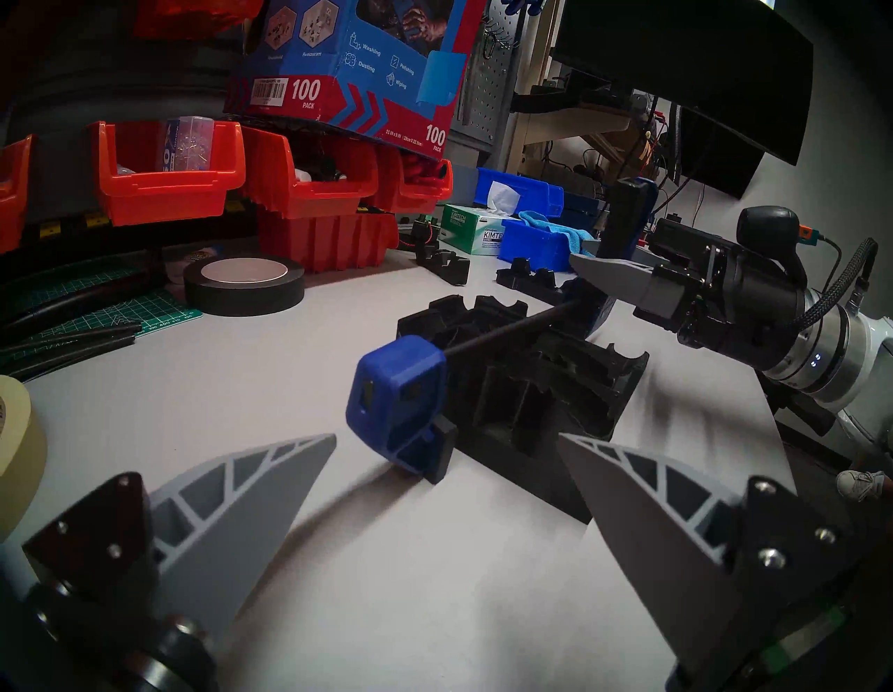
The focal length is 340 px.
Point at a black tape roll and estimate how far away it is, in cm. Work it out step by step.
Pixel: (246, 284)
Edge pixels: (185, 289), (303, 281)
Apparent size = √((303 − 185)² + (289 − 281)²) = 118 px
Physical size ≈ 10.3 cm
Depth = focal length × physical size ÷ apparent size = 340 × 10.3 ÷ 118 = 29.7 cm
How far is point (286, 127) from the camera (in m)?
0.319
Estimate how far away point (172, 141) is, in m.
0.229
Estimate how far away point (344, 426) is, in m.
0.189
